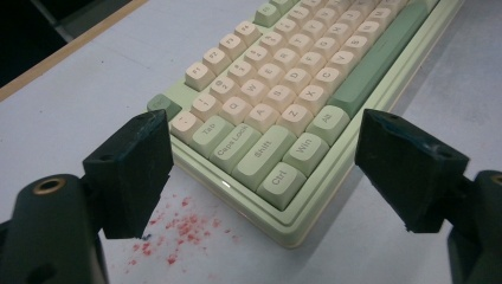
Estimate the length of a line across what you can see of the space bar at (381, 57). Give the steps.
True size: about 1.7 cm
Edge pixels: (371, 49), (391, 64)
Apparent size = sqrt((391 - 371)^2 + (64 - 49)^2) = 25 px
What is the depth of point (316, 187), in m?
0.135
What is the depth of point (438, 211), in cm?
7.5
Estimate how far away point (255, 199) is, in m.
0.136
